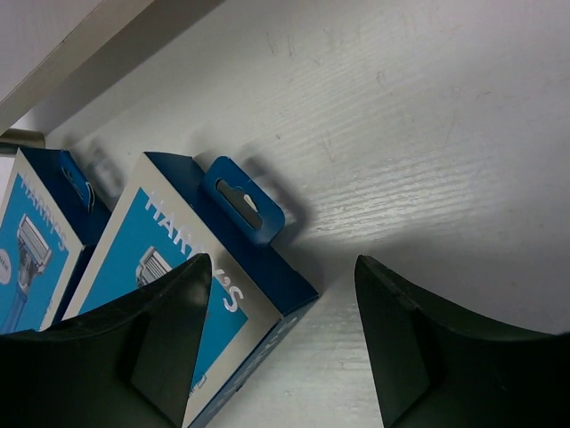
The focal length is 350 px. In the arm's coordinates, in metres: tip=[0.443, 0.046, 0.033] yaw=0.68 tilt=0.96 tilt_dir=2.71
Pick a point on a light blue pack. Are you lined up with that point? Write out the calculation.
Light blue pack: pixel (176, 211)
Going straight down, the gripper lands at: (307, 249)
Error right in the picture: about -0.052 m
Error up in the picture: about 0.018 m
Picture right, in the arm's axes = (cos(yaw), sin(yaw)) = (cos(0.68), sin(0.68)) = (0.778, 0.629)
Picture up, in the arm's axes = (-sin(yaw), cos(yaw)) = (-0.629, 0.778)
Move = error right * picture right + error up * picture up = -0.052 * (0.778, 0.629) + 0.018 * (-0.629, 0.778) = (-0.052, -0.019) m
Target = tip + move = (0.443, 0.046) + (-0.052, -0.019) = (0.391, 0.027) m
Length of the move = sqrt((-0.052)^2 + (-0.019)^2) = 0.055 m
Lined up (within 0.02 m)? 0.055 >= 0.02, so no
